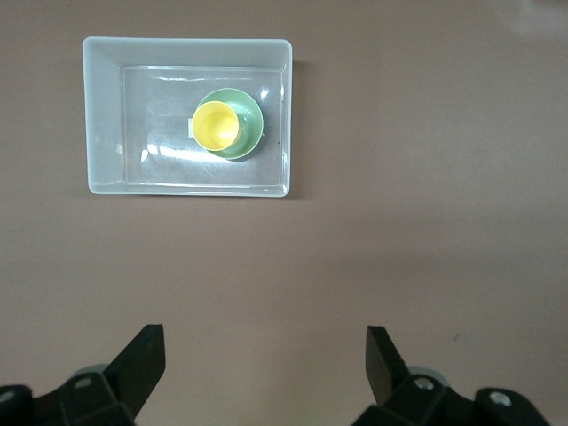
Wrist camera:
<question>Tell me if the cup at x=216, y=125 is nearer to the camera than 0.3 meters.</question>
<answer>nope</answer>
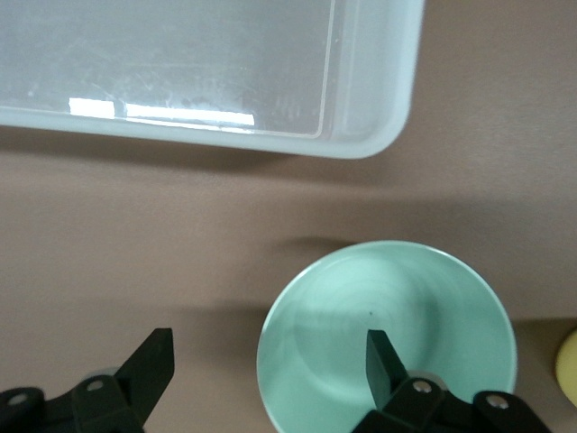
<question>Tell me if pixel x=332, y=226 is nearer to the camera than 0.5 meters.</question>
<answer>yep</answer>
